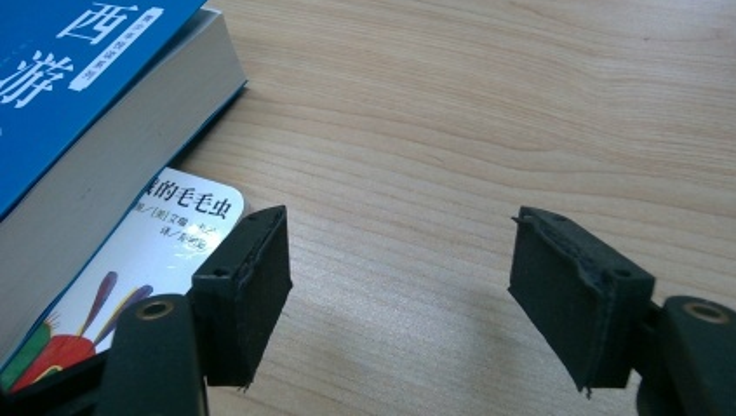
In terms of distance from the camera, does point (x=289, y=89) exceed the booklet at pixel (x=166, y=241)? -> yes
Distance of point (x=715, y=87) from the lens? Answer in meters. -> around 0.162 meters
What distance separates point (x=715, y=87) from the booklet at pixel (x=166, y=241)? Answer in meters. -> around 0.233 meters
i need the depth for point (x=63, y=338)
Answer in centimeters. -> around 12.1 centimeters
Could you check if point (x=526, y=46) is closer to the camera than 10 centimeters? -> no
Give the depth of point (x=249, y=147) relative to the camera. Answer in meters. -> around 0.170 meters
